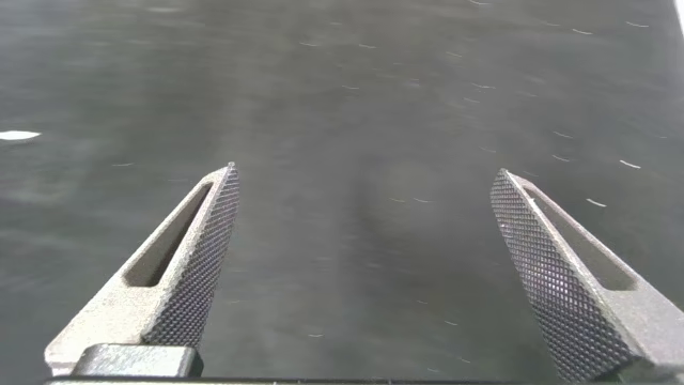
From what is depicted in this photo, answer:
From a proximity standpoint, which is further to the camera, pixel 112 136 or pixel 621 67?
pixel 621 67

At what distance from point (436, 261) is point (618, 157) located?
6.14 inches

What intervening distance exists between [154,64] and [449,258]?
0.249m

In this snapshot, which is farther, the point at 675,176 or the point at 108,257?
the point at 675,176

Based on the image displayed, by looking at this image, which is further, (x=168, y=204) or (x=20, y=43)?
(x=20, y=43)

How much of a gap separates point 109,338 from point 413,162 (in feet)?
0.650

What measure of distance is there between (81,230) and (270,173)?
0.119m

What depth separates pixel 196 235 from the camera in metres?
0.095

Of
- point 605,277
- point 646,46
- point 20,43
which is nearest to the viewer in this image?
point 605,277

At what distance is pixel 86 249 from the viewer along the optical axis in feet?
0.671

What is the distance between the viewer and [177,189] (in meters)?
0.221

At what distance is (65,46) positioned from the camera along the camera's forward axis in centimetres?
25.6

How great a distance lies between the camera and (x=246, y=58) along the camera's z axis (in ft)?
0.857

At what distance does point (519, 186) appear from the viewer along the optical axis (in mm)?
115

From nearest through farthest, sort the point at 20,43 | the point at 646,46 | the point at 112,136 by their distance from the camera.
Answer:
the point at 112,136 → the point at 20,43 → the point at 646,46

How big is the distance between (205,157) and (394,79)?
0.147 m

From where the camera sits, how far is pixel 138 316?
7.4 cm

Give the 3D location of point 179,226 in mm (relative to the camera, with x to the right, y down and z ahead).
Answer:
(-46, 9, 99)

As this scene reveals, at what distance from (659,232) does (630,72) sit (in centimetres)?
13.4

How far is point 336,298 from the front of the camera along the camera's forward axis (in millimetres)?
201

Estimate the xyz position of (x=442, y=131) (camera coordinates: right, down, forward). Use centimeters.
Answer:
(7.3, -4.6, 24.5)

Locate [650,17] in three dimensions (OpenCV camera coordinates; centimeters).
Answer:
(26.6, -15.3, 29.5)

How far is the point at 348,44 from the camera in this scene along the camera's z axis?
0.271 meters
